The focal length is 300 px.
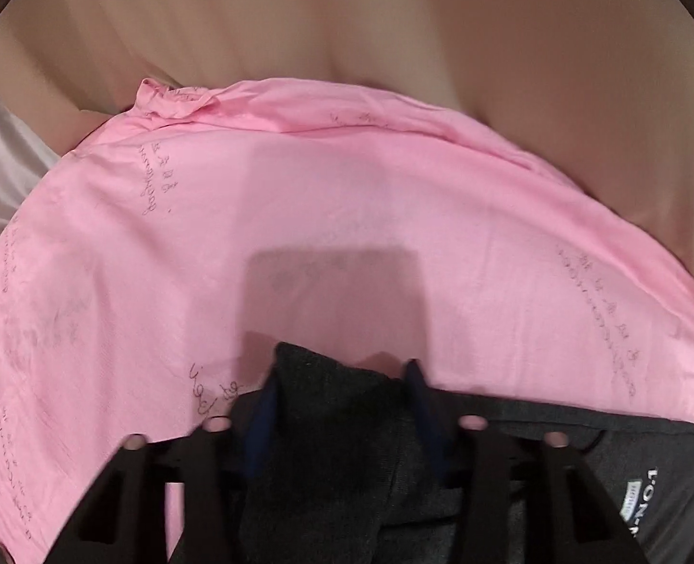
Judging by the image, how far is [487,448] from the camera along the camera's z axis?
0.206 feet

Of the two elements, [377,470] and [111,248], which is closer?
[377,470]

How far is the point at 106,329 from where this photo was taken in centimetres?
12.3

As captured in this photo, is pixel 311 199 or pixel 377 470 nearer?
pixel 377 470

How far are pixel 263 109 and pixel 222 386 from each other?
200 mm

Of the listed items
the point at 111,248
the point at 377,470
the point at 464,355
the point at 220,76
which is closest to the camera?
the point at 377,470

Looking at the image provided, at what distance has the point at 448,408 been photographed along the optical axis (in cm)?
8.4

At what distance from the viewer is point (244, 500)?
90 millimetres

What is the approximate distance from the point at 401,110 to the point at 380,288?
12.3 cm

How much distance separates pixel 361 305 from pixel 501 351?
7.1 centimetres

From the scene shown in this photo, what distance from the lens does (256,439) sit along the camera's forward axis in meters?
0.08

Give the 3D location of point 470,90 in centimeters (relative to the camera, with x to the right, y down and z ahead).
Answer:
(7.7, -11.9, 14.3)

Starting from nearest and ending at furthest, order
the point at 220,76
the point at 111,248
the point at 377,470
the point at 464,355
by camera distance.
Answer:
the point at 377,470, the point at 464,355, the point at 111,248, the point at 220,76

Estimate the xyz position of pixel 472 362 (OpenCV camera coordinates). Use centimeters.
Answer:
(5.7, 3.6, 12.0)

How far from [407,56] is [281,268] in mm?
148

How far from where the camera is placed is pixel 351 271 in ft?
0.47

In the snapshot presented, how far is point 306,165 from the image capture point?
0.18 m

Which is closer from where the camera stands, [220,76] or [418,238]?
[418,238]

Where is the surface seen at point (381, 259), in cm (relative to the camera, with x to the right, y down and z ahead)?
(1.7, -1.1, 14.6)

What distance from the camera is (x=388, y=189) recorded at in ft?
0.55

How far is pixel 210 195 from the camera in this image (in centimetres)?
17.0

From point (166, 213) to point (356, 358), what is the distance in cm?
15.1

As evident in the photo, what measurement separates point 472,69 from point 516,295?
0.433 ft
